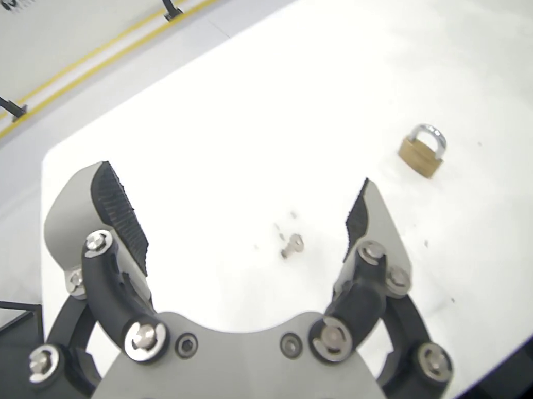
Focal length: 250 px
What does the brass padlock measure across?
1.7 in
What's nearer the camera in this picture, the white worktop or the small silver key?
the small silver key
Depth to the brass padlock, please.
10.0 in
What distance separates the small silver key seen at (292, 245) from the brass padlock seen at (423, 150)?
6.8 in
